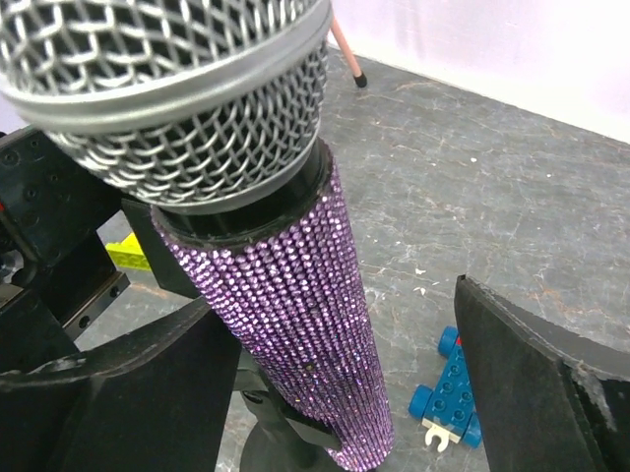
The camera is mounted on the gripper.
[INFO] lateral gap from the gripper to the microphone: left by 0.9 inches
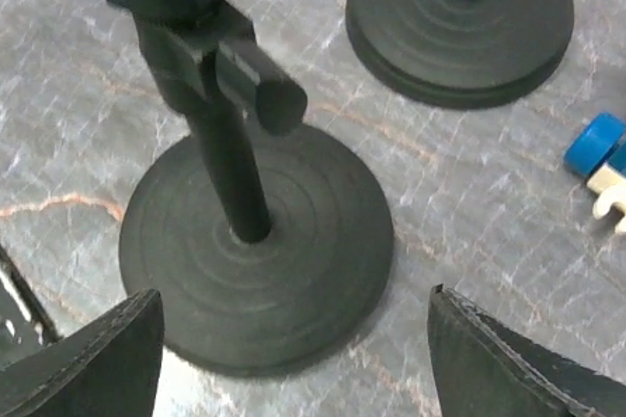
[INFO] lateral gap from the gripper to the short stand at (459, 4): right by 2.9 inches
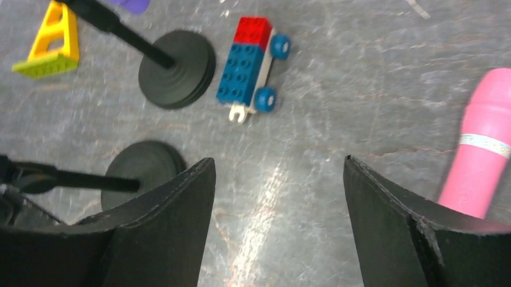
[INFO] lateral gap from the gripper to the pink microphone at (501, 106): right by 6.8 inches
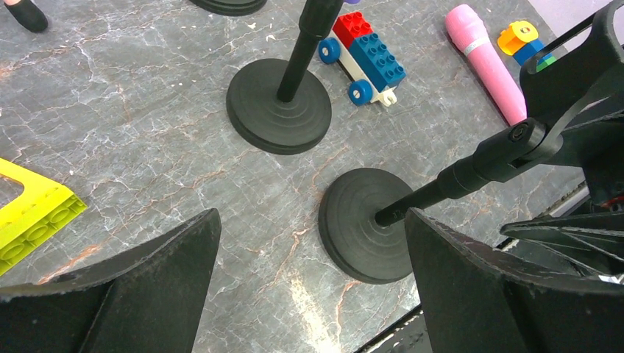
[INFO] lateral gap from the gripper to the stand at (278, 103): left by 1.4 inches
